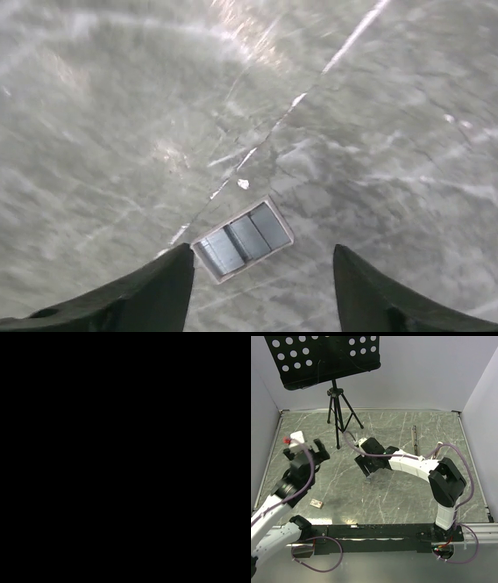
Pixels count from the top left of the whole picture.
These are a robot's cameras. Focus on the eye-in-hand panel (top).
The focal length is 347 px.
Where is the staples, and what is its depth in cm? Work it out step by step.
Pixel: (243, 240)
Endpoints: (204, 265), (283, 217)
Size in pixels = √((283 − 204)² + (265 − 217)²) = 92 px
True size ≈ 5.6 cm
Depth = focal length × true size / size in pixels = 347 × 5.6 / 92 = 21.1 cm
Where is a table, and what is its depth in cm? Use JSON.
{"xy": [408, 132], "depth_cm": 19.4}
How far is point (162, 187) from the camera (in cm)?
20.6
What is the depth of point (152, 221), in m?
0.212
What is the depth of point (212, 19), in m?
0.181
